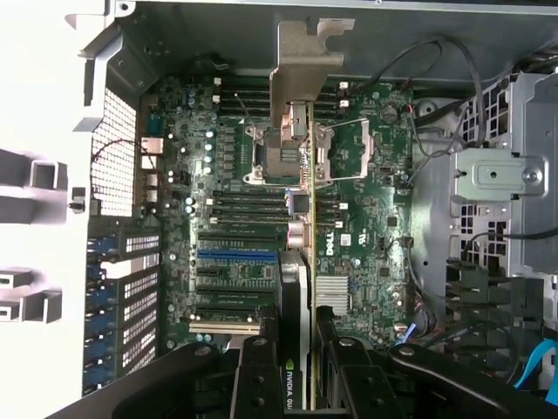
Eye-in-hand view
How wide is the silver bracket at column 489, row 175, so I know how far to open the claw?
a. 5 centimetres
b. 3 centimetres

a

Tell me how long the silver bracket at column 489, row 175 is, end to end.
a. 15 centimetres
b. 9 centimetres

b

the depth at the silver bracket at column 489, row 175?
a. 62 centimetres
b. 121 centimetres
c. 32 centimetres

c

